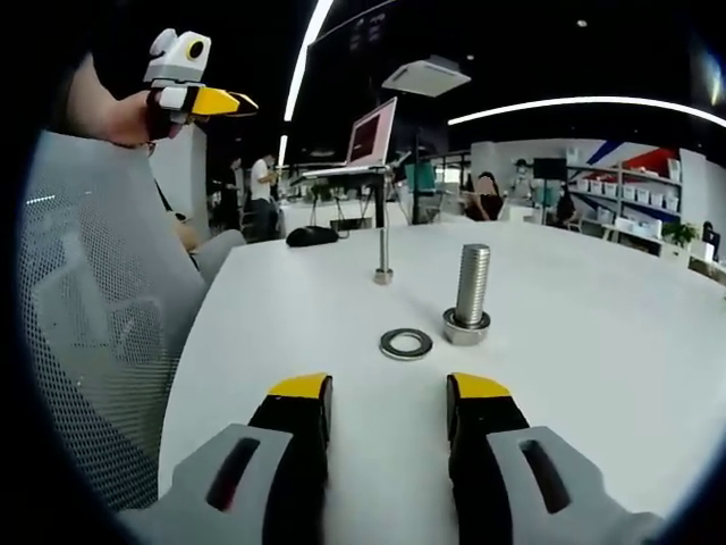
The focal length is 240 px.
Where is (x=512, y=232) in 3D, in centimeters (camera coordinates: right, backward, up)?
(39.8, -64.3, 11.6)

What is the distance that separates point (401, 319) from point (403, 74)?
133.43 inches

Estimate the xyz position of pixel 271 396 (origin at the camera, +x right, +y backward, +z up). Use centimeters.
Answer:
(-4.4, -7.9, -5.1)

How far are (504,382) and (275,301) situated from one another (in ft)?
0.669

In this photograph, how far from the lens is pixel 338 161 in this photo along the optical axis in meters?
4.813

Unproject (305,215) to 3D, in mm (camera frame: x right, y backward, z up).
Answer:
(-622, -1881, 458)

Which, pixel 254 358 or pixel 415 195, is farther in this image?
pixel 415 195

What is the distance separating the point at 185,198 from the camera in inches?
123.92

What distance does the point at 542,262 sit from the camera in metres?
0.326

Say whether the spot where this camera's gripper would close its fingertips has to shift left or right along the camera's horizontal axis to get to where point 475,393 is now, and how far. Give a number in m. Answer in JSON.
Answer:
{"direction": "right", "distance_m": 0.026}

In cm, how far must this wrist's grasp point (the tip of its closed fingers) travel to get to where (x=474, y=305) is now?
6.2

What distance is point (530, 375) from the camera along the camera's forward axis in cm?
10.9

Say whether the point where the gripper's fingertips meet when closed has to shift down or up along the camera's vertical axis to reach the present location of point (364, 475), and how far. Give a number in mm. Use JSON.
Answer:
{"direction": "down", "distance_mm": 21}

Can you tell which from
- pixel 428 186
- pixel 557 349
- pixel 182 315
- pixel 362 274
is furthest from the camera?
pixel 428 186

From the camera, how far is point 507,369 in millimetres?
118

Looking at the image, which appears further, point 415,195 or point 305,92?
point 305,92

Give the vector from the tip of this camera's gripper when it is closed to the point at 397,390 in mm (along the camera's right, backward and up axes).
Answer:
(-3, 16, -6)

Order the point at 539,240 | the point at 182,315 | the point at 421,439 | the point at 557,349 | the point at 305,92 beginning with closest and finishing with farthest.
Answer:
the point at 421,439 < the point at 557,349 < the point at 182,315 < the point at 539,240 < the point at 305,92

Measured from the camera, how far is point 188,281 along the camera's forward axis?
0.756ft

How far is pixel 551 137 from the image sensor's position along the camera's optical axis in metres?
3.512

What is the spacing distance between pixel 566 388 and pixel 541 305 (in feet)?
0.378

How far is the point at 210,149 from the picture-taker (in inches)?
153.89

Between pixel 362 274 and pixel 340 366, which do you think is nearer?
pixel 340 366

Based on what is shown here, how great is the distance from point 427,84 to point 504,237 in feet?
10.781

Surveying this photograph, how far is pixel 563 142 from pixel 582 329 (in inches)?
216.78

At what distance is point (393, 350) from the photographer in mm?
143

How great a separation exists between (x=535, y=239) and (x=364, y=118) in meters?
0.747
